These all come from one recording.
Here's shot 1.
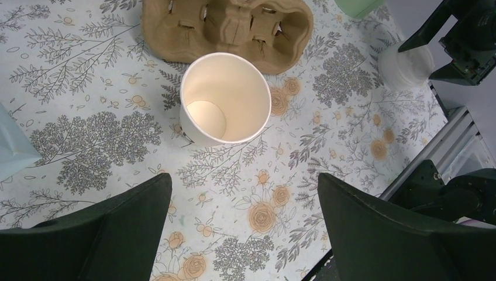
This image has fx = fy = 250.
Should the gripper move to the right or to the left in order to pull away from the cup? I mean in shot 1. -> Left.
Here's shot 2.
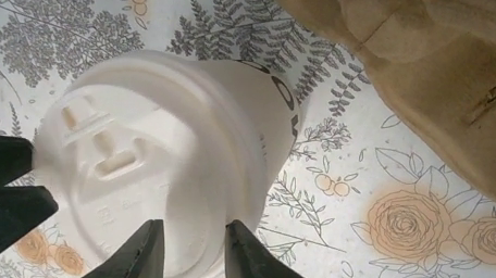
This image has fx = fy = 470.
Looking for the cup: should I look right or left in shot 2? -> Left.
